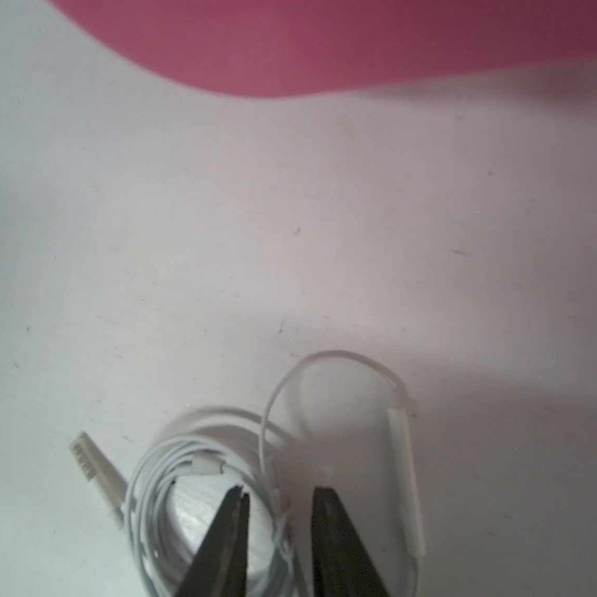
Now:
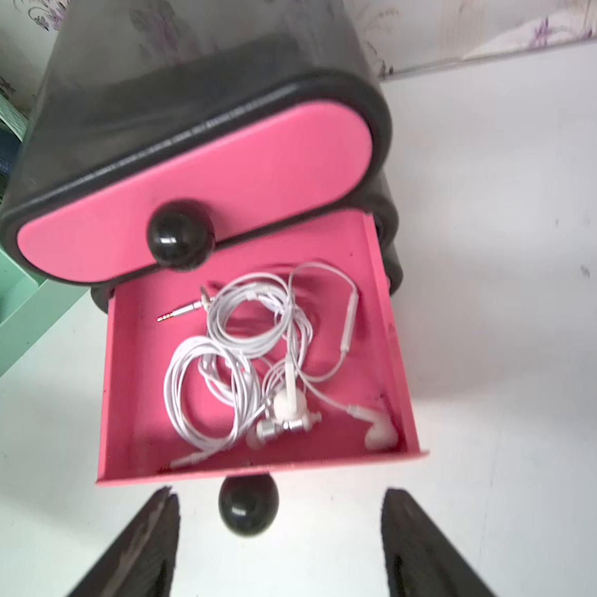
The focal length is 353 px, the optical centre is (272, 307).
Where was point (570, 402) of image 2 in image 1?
out of view
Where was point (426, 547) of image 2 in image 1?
on the gripper
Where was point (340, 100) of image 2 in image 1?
out of view
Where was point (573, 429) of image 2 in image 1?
out of view
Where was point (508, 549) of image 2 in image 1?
out of view
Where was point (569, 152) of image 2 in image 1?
out of view
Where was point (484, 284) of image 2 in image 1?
out of view
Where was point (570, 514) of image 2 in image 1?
out of view
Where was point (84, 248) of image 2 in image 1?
out of view
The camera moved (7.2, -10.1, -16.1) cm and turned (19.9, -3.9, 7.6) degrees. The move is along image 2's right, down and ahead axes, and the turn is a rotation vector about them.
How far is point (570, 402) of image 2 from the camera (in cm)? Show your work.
Same point in image 1: out of view, so can't triangulate
Depth by eye ≈ 21.2 cm
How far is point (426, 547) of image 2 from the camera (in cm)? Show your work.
Same point in image 1: it moves with the camera, so can't triangulate
Depth by eye ≈ 7.1 cm
